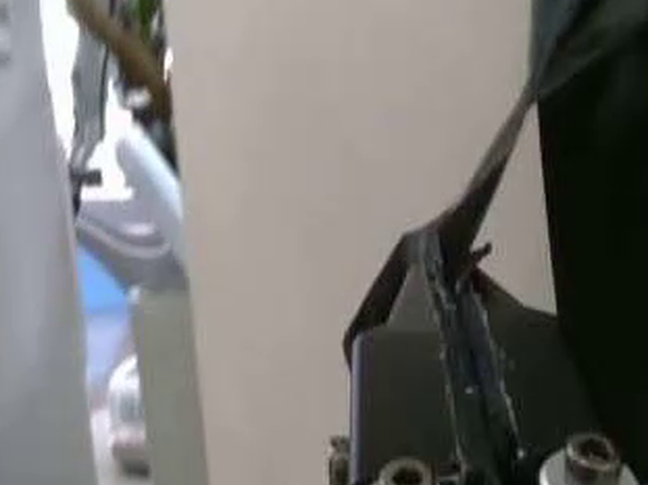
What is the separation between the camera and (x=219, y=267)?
2.111 ft

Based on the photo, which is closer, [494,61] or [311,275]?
[494,61]

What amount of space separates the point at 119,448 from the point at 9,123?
1.226 metres

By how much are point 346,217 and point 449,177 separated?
9.9cm

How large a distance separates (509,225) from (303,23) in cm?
21.7

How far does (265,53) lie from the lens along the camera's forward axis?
572mm

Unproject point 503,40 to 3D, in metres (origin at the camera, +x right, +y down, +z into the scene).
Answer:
(0.109, -0.092, 0.410)

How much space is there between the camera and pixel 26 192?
116.0 cm

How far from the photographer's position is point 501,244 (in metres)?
0.417

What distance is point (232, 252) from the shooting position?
0.628 m

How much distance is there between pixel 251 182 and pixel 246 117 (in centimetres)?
4.2

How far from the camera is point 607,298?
32.9 cm

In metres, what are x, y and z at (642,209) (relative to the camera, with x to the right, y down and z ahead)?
(0.151, -0.012, 0.310)

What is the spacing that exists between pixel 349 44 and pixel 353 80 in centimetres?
2.0

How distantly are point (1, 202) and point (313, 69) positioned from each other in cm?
79.5

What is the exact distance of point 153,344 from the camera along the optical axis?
1.069 metres

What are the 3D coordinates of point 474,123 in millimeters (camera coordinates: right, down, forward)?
(96, -57, 430)

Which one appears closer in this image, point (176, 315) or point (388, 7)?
point (388, 7)

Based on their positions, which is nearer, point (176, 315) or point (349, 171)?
point (349, 171)

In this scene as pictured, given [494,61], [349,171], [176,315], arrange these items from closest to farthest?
1. [494,61]
2. [349,171]
3. [176,315]

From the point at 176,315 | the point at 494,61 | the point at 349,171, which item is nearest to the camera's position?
the point at 494,61

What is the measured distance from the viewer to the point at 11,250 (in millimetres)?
1137

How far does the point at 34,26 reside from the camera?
1193 mm
